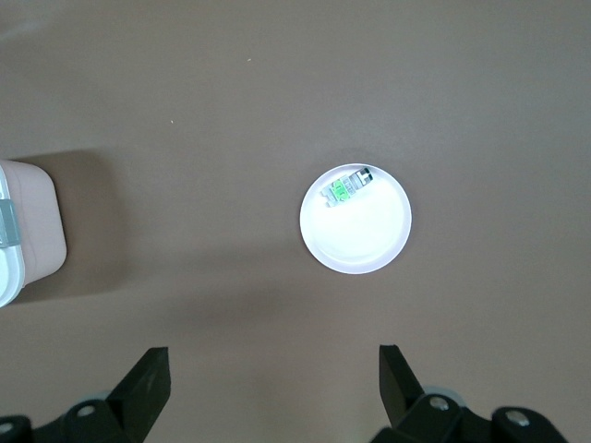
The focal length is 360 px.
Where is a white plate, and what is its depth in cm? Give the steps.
Position in the image: (357, 235)
Opposite edges: (316, 257), (394, 179)
Span in the image = √((394 - 316)² + (257 - 179)²) = 110 px
Actual span ≈ 18.5 cm
Depth = focal length · actual span / span in the image = 360 · 18.5 / 110 = 60.5 cm
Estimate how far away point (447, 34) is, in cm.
57.4
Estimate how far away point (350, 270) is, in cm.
60.7
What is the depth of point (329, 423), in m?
0.65
